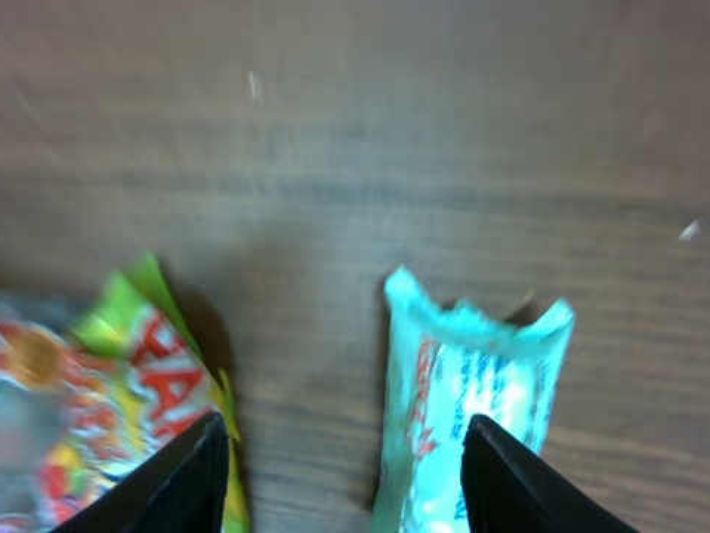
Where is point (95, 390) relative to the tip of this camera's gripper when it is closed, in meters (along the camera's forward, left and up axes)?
(0.056, 0.081, -0.005)

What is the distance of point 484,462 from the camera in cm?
8.1

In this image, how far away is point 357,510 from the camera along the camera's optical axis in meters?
0.21

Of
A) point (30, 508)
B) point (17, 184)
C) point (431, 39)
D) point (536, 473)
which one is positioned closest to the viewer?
point (536, 473)

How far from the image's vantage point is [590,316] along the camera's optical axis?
0.749ft

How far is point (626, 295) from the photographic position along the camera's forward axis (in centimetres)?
23.1

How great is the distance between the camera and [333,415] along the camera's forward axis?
213mm

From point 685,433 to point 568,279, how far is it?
95 millimetres

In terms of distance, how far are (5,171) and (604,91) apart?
273 mm

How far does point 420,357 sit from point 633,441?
0.416ft

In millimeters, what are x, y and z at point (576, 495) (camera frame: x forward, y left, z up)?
(63, -29, -30)

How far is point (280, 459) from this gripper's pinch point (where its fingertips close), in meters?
0.13

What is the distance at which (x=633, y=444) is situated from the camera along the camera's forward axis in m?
0.23

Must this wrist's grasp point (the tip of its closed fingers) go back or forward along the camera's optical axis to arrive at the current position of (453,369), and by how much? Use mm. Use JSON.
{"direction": "forward", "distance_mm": 85}

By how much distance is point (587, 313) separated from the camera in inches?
8.99

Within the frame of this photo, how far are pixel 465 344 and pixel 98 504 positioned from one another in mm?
145

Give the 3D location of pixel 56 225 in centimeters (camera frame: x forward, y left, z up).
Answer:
(20.0, 12.7, 1.7)

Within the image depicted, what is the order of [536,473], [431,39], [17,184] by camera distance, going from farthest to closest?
[431,39]
[17,184]
[536,473]

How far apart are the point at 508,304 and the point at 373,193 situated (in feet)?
0.26

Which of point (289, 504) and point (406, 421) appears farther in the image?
point (289, 504)

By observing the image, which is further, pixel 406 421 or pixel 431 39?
pixel 431 39

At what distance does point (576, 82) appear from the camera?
0.753ft

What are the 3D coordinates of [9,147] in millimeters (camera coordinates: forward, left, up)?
(198, 147, 51)

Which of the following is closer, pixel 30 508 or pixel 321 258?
pixel 30 508

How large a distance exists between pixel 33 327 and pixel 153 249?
59 millimetres

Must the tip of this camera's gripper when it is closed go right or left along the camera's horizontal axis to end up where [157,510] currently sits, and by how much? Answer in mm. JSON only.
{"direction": "left", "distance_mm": 24}

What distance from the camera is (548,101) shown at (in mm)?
228
